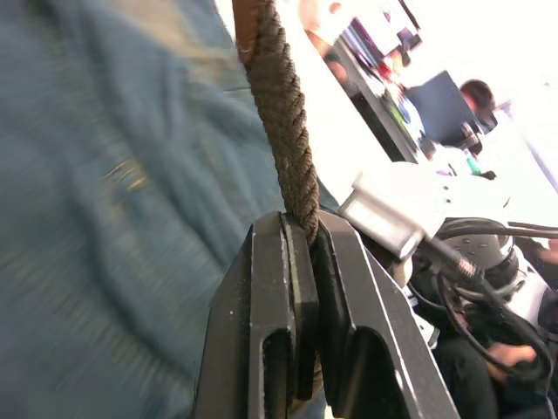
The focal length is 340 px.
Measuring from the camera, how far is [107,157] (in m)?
0.199

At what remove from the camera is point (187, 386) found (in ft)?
0.574

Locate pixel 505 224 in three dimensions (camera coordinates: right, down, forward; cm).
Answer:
(15.7, 1.1, 23.1)

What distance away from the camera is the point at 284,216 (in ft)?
0.259

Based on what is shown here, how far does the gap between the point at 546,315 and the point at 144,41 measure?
0.398 meters

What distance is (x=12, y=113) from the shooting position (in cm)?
17.1

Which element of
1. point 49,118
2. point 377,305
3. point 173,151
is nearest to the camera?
point 377,305

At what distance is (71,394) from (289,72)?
0.151 meters

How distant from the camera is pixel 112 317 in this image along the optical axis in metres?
0.161

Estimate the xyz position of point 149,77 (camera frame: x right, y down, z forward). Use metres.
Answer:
(-0.091, -0.094, 0.246)

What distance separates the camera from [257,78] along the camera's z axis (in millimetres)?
73

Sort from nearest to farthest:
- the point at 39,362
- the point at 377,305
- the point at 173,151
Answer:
the point at 377,305
the point at 39,362
the point at 173,151

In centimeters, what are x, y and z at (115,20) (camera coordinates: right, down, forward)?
(-11.6, -13.6, 24.7)

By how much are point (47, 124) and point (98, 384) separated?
134 mm

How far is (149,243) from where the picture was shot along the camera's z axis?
19.1 cm

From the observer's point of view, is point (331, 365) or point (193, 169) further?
point (193, 169)

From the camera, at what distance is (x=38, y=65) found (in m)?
0.189

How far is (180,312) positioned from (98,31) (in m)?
0.190

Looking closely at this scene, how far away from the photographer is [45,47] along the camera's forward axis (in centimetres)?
19.6

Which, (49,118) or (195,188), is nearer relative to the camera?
(49,118)

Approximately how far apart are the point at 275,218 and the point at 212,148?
0.695 ft

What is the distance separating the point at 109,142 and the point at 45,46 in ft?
0.209

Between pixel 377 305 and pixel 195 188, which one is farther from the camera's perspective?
pixel 195 188
